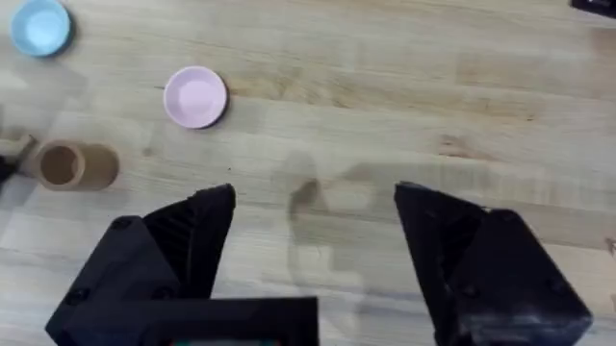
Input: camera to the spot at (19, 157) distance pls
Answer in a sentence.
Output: The spot at (19, 157) has a depth from the camera of 45.6 centimeters.
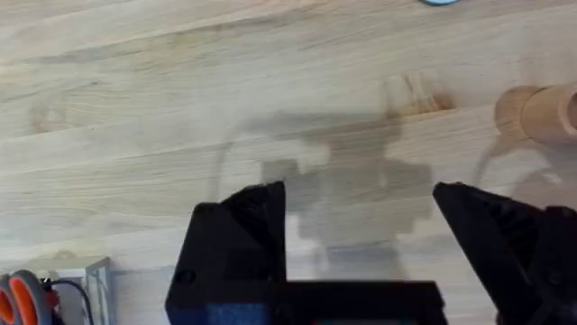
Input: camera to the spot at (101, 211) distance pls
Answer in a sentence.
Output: The spot at (101, 211) has a depth from the camera of 41.0 centimeters.
